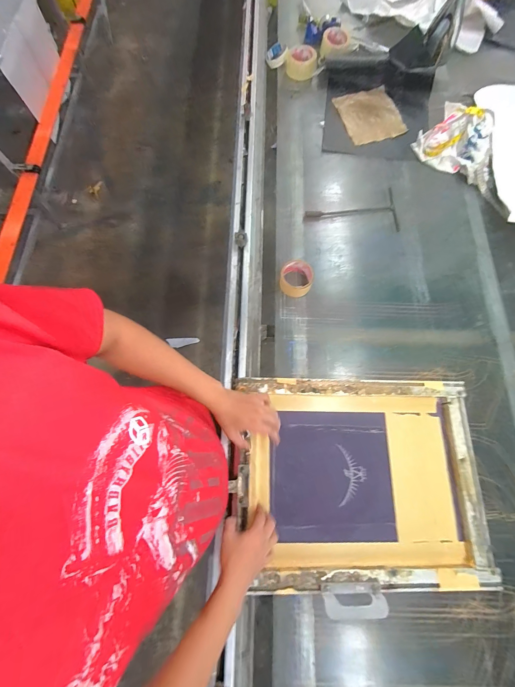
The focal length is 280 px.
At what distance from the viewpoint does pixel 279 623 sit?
557mm

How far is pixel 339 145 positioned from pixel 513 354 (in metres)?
0.800

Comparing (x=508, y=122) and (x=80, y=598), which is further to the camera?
(x=508, y=122)

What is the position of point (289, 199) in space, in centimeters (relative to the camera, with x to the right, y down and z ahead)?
(9.9, -44.0, 85.0)

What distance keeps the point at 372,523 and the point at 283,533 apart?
0.194 m

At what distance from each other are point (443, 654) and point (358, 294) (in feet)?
2.568

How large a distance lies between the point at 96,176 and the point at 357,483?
2.387m

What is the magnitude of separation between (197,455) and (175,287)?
1.266 m

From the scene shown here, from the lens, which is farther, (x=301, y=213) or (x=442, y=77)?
(x=442, y=77)

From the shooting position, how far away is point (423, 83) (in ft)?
2.989

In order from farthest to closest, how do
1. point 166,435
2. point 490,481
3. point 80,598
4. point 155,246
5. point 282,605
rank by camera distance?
point 155,246, point 490,481, point 282,605, point 166,435, point 80,598

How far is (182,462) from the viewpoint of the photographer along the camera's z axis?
0.344 m

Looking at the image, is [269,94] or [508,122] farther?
[269,94]

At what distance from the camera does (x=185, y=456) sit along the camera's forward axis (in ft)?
1.154

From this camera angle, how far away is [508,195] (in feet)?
2.593

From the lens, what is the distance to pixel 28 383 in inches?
8.26

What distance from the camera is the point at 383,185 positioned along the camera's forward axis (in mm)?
860

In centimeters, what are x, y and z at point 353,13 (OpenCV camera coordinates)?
(36.4, -125.1, 105.4)

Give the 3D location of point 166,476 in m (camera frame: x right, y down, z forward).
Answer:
(-0.102, 0.149, 0.312)

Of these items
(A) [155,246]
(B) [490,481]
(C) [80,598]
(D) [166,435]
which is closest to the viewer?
(C) [80,598]

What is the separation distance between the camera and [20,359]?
0.690 ft

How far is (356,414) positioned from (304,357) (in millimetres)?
186

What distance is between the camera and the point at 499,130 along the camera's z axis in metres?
0.842
